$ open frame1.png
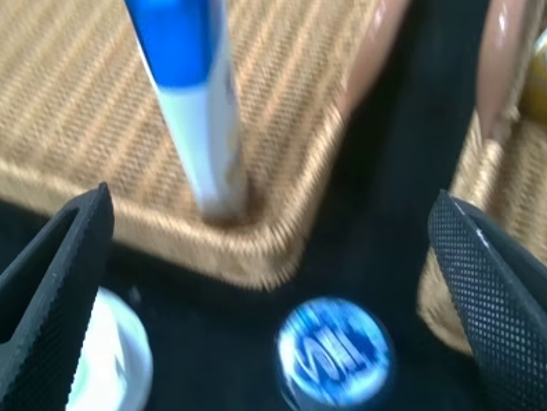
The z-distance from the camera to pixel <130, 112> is 32.3 cm.
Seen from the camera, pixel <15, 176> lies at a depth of 24.3 cm.
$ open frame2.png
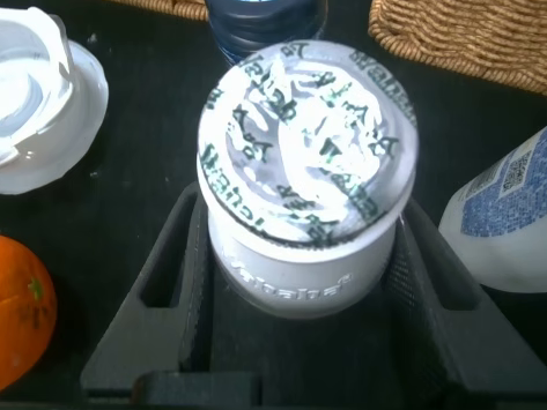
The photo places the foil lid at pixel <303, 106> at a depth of 8.5 cm.
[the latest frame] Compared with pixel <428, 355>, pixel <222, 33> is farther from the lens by 5.5 cm.
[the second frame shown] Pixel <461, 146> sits 19.3 cm from the camera.
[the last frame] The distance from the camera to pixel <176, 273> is 10.4 cm.
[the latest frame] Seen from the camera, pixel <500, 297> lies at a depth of 17.5 cm.
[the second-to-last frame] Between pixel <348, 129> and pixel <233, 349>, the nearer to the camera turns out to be pixel <233, 349>.
